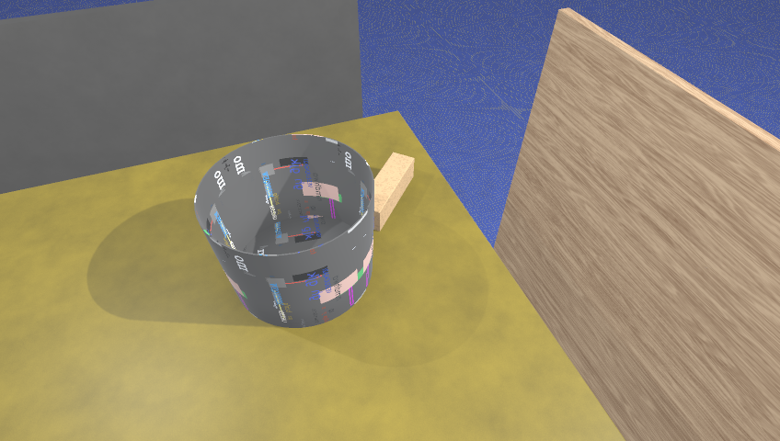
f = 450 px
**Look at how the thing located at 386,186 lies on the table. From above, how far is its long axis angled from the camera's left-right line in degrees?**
66 deg

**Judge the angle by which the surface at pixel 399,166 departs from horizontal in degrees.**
0 deg

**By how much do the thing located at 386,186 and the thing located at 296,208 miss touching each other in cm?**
0.9 centimeters

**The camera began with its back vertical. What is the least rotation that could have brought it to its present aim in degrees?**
47 deg

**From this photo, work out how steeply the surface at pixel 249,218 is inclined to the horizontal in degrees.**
87 deg

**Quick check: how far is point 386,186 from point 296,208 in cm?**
11.7 centimeters

